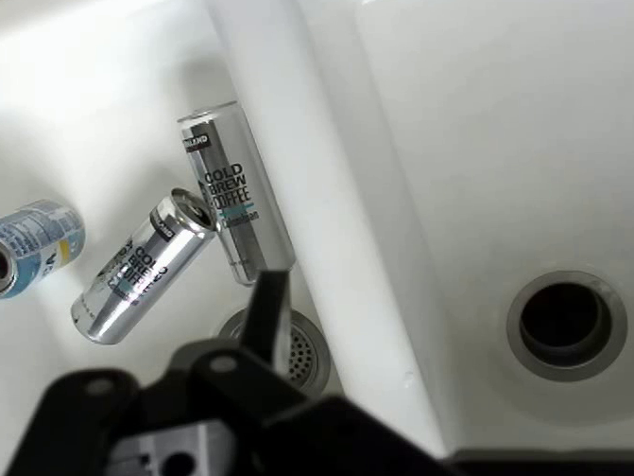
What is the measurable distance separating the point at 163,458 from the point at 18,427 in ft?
1.88

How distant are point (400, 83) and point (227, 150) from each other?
6.85 inches

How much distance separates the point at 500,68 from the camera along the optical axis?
612 millimetres

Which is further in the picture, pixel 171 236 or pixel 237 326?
pixel 237 326

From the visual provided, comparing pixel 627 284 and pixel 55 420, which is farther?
pixel 627 284

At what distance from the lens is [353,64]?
22.22 inches

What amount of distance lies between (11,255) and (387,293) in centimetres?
30.8

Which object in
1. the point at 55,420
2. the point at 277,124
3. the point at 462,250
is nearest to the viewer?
the point at 55,420

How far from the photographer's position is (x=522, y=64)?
0.61 m

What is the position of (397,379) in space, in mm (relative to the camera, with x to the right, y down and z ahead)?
(52, 91, 444)

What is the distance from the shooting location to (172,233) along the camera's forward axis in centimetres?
60.6

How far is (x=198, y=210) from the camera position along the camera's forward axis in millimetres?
618

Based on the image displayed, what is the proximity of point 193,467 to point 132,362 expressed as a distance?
60.3cm

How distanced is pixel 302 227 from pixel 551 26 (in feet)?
1.05

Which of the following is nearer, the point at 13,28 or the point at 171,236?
the point at 13,28

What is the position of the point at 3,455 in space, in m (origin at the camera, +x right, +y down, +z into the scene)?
(-0.261, 0.181, 0.592)

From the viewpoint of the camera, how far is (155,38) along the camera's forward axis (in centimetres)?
56.6

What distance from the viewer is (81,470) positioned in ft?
0.30

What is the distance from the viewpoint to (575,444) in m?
0.68

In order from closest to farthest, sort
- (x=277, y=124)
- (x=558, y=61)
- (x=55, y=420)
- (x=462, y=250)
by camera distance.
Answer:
1. (x=55, y=420)
2. (x=277, y=124)
3. (x=558, y=61)
4. (x=462, y=250)

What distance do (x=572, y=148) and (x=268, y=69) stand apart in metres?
0.33

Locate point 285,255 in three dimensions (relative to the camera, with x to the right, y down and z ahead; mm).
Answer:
(-26, 14, 594)

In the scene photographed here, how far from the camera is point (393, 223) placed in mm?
529
